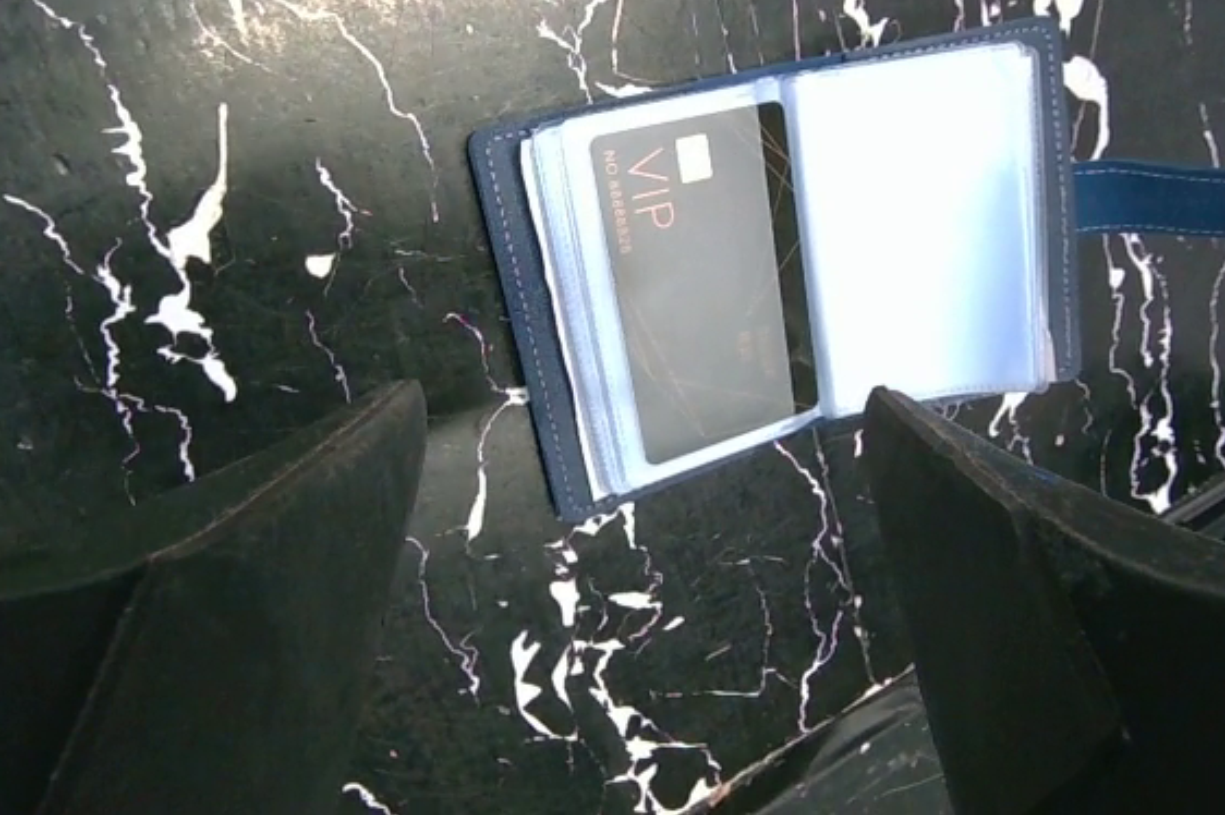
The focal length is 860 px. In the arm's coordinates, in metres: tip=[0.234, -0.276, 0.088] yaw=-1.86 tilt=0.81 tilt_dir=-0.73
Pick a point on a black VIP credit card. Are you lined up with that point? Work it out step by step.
Black VIP credit card: at (700, 225)
Going straight down, the gripper lands at: (529, 335)
Error right in the image ≈ 0.042 m
Error up in the image ≈ 0.027 m
Image right, in the arm's axes = (cos(yaw), sin(yaw)) = (cos(-1.86), sin(-1.86)) = (-0.285, -0.958)
Image up, in the arm's axes = (-sin(yaw), cos(yaw)) = (0.958, -0.285)
Move = error right × image right + error up × image up = 0.042 × (-0.285, -0.958) + 0.027 × (0.958, -0.285) = (0.014, -0.048) m
Goal = tip + move = (0.234, -0.276) + (0.014, -0.048) = (0.248, -0.324) m
Length of the move = √(0.014² + (-0.048)²) = 0.050 m
Lined up (within 0.02 m)? 0.050 ≥ 0.02, so no
